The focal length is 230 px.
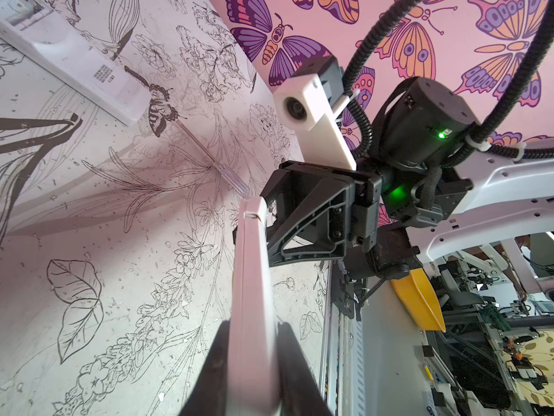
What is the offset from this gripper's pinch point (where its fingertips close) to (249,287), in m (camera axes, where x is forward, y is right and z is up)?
(0.002, -0.001, 0.019)

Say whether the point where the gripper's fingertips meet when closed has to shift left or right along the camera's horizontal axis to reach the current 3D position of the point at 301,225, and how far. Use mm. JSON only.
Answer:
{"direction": "right", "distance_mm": 28}

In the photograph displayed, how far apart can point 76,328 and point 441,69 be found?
743 millimetres

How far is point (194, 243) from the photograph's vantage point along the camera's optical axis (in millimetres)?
261

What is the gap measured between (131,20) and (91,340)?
371 millimetres

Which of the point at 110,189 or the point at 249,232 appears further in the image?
the point at 110,189

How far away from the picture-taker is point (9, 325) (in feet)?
0.43

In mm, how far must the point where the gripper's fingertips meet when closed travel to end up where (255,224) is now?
60

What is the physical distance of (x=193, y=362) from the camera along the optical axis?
0.708 ft

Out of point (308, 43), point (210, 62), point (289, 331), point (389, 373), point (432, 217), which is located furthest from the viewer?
point (308, 43)

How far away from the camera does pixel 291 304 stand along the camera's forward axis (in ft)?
1.18

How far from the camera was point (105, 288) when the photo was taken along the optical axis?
17.9 centimetres

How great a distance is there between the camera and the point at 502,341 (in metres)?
2.57

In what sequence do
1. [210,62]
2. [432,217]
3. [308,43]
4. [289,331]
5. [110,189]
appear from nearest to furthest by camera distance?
[289,331] < [110,189] < [432,217] < [210,62] < [308,43]

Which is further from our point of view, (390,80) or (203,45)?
(390,80)

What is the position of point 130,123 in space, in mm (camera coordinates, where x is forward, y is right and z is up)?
(239, -161, 86)

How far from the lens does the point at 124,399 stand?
0.545ft

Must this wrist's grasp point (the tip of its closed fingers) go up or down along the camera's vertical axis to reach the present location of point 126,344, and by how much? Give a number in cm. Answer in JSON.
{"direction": "down", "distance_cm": 5.3}

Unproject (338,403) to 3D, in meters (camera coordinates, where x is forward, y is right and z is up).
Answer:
(0.367, 0.090, -0.273)

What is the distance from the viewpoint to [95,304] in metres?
0.17

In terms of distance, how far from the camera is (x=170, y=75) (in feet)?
1.06

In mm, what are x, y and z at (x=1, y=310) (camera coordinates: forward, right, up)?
(131, -174, -61)

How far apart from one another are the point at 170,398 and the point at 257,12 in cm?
69.7

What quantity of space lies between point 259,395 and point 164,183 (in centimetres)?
24.1

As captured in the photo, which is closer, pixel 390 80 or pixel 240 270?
pixel 240 270

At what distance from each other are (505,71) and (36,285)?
32.04 inches

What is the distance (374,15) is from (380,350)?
0.68 meters
